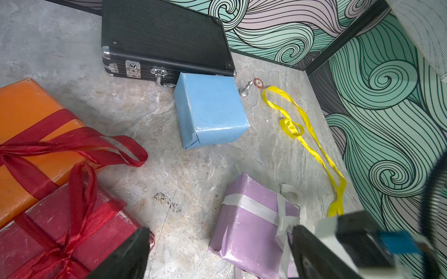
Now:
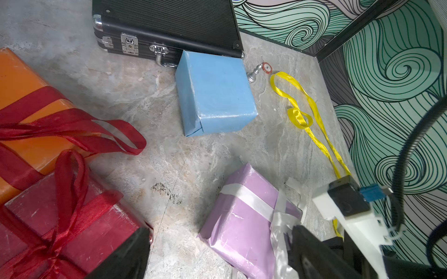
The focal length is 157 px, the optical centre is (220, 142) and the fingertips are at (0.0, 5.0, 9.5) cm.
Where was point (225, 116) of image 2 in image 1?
[219, 128]
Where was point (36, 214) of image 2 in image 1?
[52, 220]
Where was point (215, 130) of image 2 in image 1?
[212, 142]
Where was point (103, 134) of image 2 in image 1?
[110, 148]
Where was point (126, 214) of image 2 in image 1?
[130, 220]
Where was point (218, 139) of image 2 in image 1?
[214, 150]
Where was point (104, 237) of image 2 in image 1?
[110, 241]
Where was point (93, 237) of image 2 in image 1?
[101, 241]
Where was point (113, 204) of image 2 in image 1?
[119, 210]
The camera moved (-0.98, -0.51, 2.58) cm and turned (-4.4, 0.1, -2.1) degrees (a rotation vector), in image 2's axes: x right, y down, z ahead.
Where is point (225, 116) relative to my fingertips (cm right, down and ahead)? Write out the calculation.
In image 1: (219, 128)
Lens distortion: small
Without the rotation = (219, 128) rotated by (4.4, -0.1, 2.1) degrees = (219, 116)
Parallax in x = 219 - 225 = -6 px, too small to triangulate
Depth ≈ 28.3 cm
Right of the camera ≈ 0.9 cm
Down from the camera ≈ -4.4 cm
Offset = (right, down, depth) - fingertips = (0.9, -4.4, 28.3) - (0.0, 5.0, 9.5) = (0.9, -9.4, 18.8) cm
Between the fingers? no
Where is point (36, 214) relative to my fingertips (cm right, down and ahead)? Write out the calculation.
In image 1: (52, 220)
Lens distortion: small
Without the rotation = (52, 220) rotated by (4.4, -0.1, 2.1) degrees = (54, 200)
Parallax in x = 54 - 36 = 18 px
Pixels from centre = 54 - 220 = -166 px
Depth = (focal length × move right - pixels from centre × move ahead) / parallax = (157 × (-0.98) - (-166) × 2.58) / 18 = (-153.86 - (-428.28)) / 18 = 274.42 / 18 = 15.2 cm
Right of the camera ≈ -17.9 cm
Down from the camera ≈ 6.6 cm
Offset = (right, down, depth) - fingertips = (-17.9, 6.6, 15.2) - (0.0, 5.0, 9.5) = (-17.9, 1.6, 5.7) cm
Between the fingers? no
